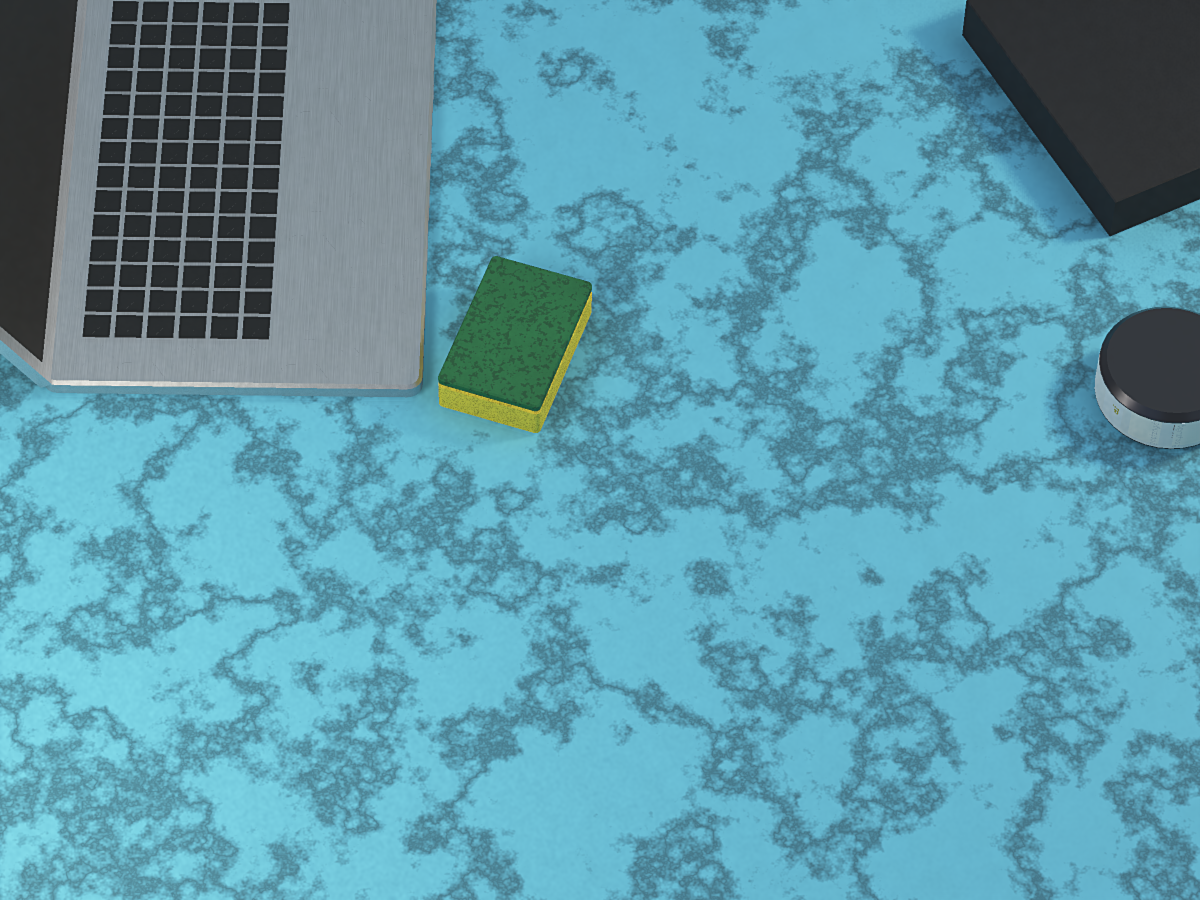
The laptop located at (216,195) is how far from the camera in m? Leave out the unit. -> 2.73
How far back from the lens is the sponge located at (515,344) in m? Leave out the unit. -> 2.65
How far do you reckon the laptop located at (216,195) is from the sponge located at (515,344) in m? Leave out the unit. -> 0.22
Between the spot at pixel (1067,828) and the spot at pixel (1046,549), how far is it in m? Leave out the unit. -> 0.19
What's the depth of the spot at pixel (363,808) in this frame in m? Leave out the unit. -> 2.50
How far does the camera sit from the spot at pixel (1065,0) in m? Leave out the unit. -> 2.80
